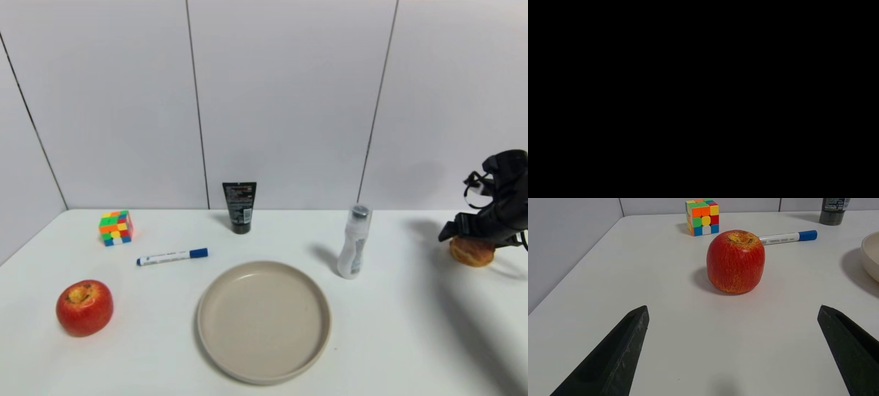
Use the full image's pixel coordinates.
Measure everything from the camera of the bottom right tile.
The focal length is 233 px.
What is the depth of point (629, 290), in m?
0.350
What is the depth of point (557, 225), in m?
0.376
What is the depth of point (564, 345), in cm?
27.3
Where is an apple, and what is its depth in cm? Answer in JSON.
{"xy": [735, 261], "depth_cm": 29.2}
